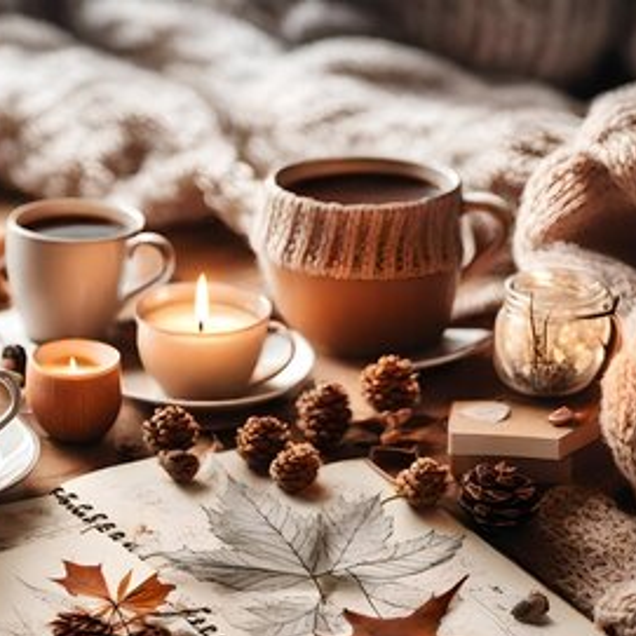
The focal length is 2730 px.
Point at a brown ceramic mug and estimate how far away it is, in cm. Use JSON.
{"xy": [369, 249], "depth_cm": 165.3}
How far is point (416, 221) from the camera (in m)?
1.651
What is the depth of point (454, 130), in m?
1.897
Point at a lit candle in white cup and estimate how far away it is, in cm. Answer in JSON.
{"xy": [207, 339], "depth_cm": 160.5}
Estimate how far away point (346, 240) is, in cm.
165.3
